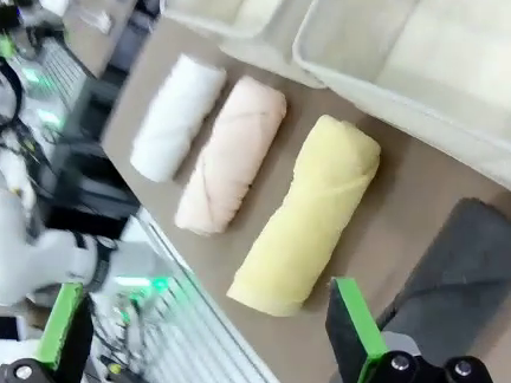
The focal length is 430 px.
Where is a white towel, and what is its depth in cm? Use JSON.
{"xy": [185, 98], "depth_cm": 64.5}
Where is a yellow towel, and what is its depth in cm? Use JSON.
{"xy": [288, 258], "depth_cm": 42.1}
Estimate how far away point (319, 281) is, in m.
0.460
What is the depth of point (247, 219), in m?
0.573
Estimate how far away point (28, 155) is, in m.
2.037
